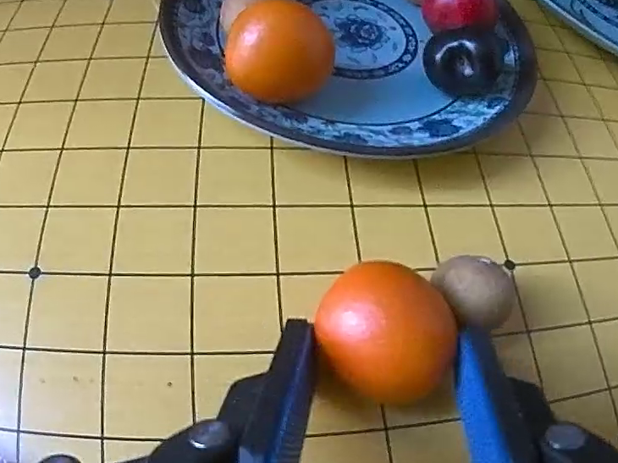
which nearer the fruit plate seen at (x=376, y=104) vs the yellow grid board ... The yellow grid board.
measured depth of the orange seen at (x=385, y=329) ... 106 mm.
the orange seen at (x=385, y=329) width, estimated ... 31 mm.
